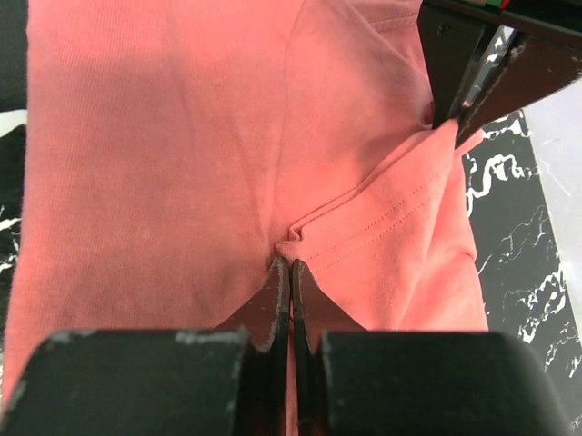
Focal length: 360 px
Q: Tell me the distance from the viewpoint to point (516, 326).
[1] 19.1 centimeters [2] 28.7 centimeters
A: 2
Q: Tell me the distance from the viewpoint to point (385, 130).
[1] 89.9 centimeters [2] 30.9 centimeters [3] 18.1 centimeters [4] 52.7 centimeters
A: 3
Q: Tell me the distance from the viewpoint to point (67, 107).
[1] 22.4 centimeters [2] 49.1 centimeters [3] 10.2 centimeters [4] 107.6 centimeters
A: 3
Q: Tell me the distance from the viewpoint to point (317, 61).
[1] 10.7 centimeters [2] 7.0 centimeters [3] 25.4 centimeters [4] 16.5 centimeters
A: 4
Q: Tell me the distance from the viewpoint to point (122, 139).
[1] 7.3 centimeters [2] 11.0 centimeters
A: 2
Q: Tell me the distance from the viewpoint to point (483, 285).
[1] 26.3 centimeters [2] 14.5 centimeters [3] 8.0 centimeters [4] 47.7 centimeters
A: 1
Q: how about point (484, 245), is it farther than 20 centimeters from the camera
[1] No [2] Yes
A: 2
